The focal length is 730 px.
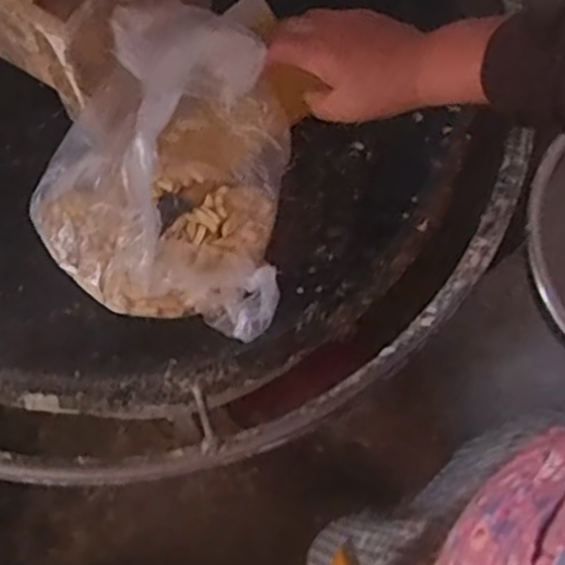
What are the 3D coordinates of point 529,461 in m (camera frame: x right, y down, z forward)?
(0.131, 0.095, 0.412)

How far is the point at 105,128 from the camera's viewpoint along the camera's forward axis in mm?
526

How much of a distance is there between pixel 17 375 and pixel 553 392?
0.54 m

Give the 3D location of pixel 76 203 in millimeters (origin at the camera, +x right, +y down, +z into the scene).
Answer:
(-154, -59, 536)

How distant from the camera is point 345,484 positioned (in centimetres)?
129.5

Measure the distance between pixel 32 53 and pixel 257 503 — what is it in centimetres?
95.5

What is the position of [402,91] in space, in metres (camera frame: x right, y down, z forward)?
(0.081, -0.130, 0.500)

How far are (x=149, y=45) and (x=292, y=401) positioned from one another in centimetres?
83.5

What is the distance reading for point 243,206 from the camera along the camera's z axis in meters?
0.57

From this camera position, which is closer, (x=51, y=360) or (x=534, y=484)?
(x=534, y=484)

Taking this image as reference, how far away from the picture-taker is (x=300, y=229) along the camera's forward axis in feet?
1.92

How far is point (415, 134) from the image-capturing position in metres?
0.62

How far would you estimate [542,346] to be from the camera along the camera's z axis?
31.22 inches

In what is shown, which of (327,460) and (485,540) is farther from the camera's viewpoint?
(327,460)

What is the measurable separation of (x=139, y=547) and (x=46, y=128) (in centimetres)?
89.9

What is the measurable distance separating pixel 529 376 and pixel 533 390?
1.6 cm

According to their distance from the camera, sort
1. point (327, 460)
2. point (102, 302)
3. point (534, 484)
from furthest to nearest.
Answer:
1. point (327, 460)
2. point (102, 302)
3. point (534, 484)

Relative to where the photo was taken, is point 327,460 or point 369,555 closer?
point 369,555

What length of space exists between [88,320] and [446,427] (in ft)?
2.71

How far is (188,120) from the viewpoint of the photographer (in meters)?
0.59

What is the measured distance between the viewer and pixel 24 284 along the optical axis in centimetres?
55.3

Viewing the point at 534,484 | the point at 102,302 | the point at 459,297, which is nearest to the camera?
the point at 534,484

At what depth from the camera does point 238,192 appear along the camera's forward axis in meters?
0.57
